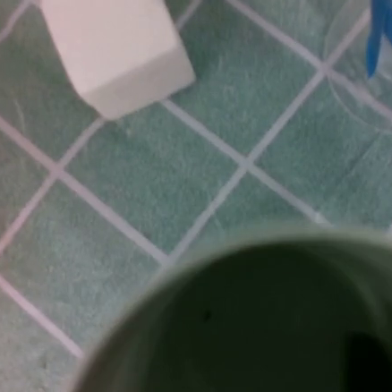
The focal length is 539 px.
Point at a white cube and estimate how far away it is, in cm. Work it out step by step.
Pixel: (118, 49)
Edge pixels: (64, 65), (172, 20)
Apparent size = sqrt((172 - 64)^2 + (65 - 20)^2) = 117 px
True size ≈ 3.8 cm
Distance from the camera = focal length * true size / apparent size = 539 * 3.8 / 117 = 17.5 cm
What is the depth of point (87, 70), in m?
0.176
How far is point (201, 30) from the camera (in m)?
0.204
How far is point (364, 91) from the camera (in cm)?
19.5
